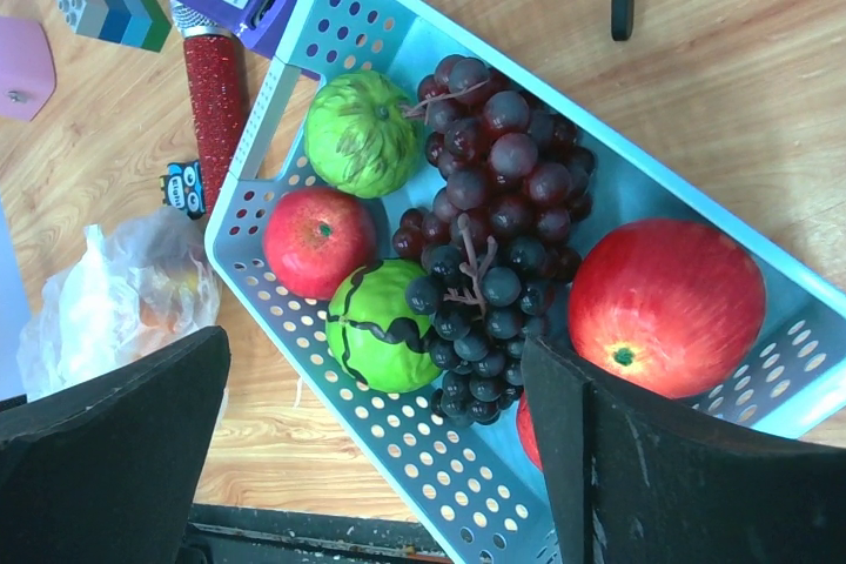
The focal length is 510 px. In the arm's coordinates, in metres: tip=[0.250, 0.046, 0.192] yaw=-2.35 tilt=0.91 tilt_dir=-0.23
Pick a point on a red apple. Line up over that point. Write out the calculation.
Red apple: pixel (666, 302)
Going straight down, the gripper lands at: (500, 293)
Gap right in the picture ≈ 0.066 m
Gap up in the picture ≈ 0.001 m
Picture right, in the arm's axes = (cos(yaw), sin(yaw)) = (cos(-2.35), sin(-2.35)) = (-0.703, -0.711)
Picture up, in the arm's axes = (-sin(yaw), cos(yaw)) = (0.711, -0.703)
Move = gap right × picture right + gap up × picture up = 0.066 × (-0.703, -0.711) + 0.001 × (0.711, -0.703) = (-0.046, -0.048) m
Goal = tip + move = (0.250, 0.046) + (-0.046, -0.048) = (0.204, -0.002) m
Length of the move = √((-0.046)² + (-0.048)²) = 0.066 m
Lined up already (within 0.02 m)? 0.066 ≥ 0.02, so no
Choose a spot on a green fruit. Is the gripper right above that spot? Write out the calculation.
Green fruit: pixel (362, 135)
Going straight down, the gripper lands at: (500, 293)
Gap right in the picture ≈ -0.085 m
Gap up in the picture ≈ 0.078 m
Picture right, in the arm's axes = (cos(yaw), sin(yaw)) = (cos(-2.35), sin(-2.35)) = (-0.703, -0.711)
Picture up, in the arm's axes = (-sin(yaw), cos(yaw)) = (0.711, -0.703)
Move = gap right × picture right + gap up × picture up = -0.085 × (-0.703, -0.711) + 0.078 × (0.711, -0.703) = (0.115, 0.006) m
Goal = tip + move = (0.250, 0.046) + (0.115, 0.006) = (0.365, 0.052) m
Length of the move = √(0.115² + 0.006²) = 0.115 m
Lined up (within 0.02 m)? 0.115 ≥ 0.02, so no
